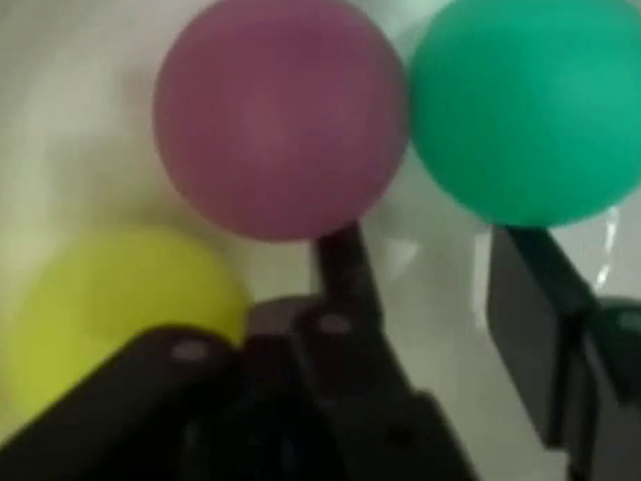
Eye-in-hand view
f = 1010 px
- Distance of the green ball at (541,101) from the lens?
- 14.6 centimetres
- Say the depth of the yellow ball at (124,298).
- 15.6 centimetres
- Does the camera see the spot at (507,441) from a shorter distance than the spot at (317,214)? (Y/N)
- N
